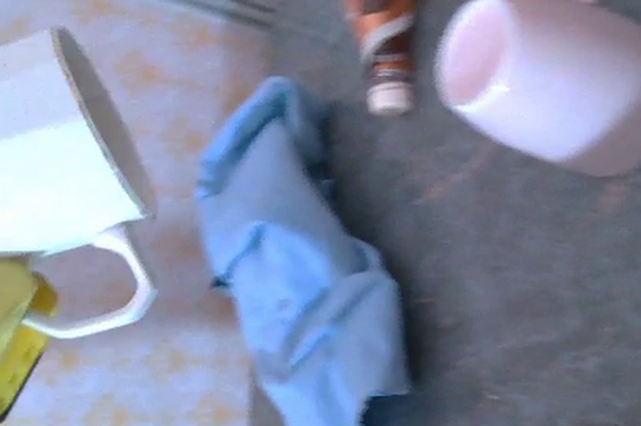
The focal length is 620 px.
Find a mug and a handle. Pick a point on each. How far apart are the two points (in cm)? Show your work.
Mug: at (566, 81), depth ≈ 27.3 cm
Handle: at (116, 239), depth ≈ 24.6 cm
Difference across the image ≈ 20.1 cm
Depth difference = 27.3 - 24.6 = 2.7 cm
Total distance = √(difference across the image² + depth difference²) = √(20.1² + 2.7²) = 20.3 cm
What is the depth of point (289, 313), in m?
0.539
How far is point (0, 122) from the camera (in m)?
0.214
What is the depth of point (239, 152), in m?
0.642
